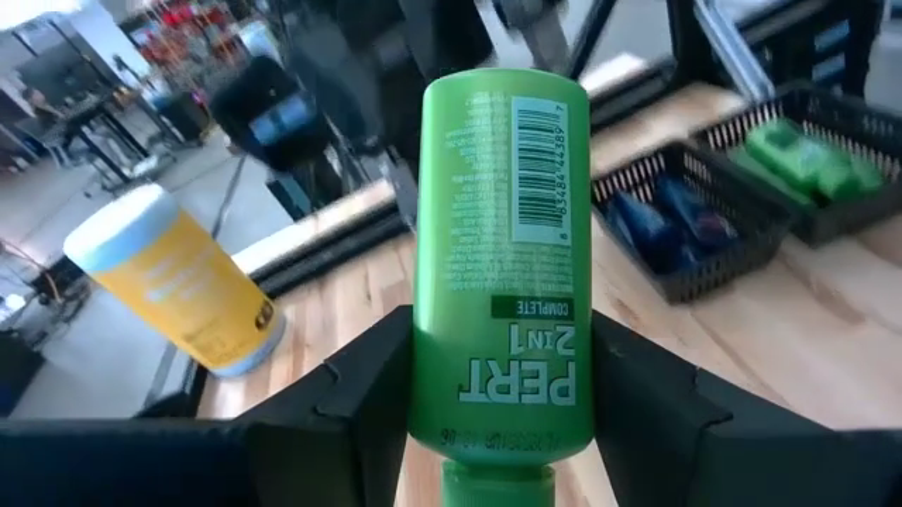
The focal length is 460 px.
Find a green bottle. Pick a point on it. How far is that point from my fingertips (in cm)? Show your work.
Where the fingertips would meet: at (496, 337), depth ≈ 11.0 cm
Green bottle: at (501, 268), depth ≈ 8.4 cm
Forward = object depth - fingertip depth = 8.4 - 11.0 = -2.6 cm
Right of the fingertips ≈ -0.2 cm
Down from the fingertips ≈ -1.7 cm
Distance = √(forward² + right² + down²) = √((-2.6)² + (-0.2)² + (-1.7)²) = 3.1 cm
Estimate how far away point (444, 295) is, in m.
0.086
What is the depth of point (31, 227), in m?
4.172
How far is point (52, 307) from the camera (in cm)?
336.5
